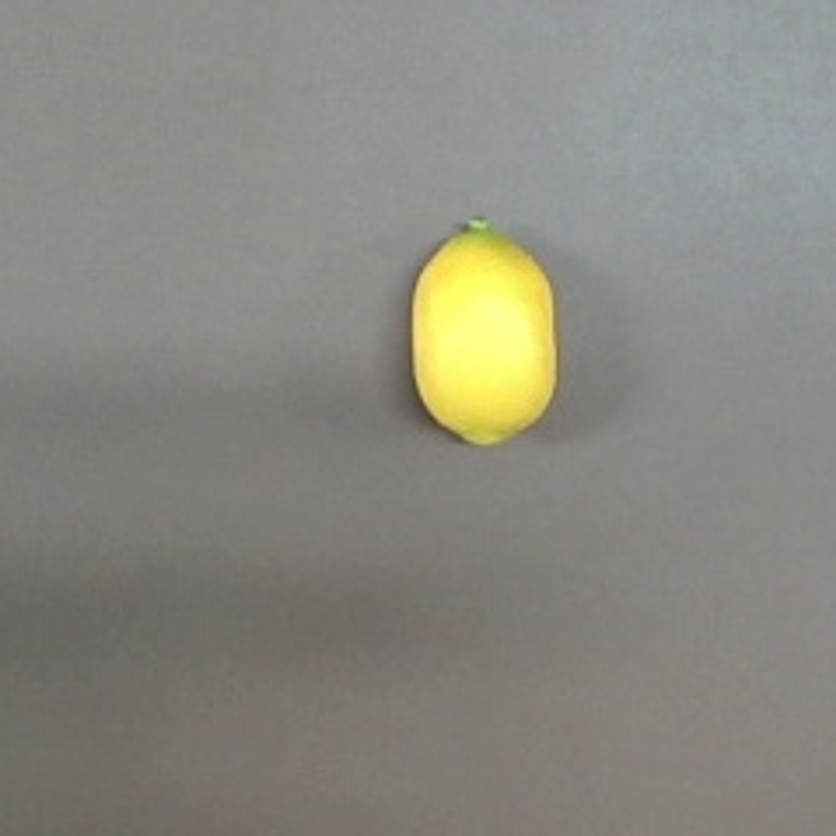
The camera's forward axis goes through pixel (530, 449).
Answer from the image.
What translation vector, in metres, points from the camera to the yellow lemon? Axes: x right, y down, z forward.
(-0.017, -0.037, 0.545)
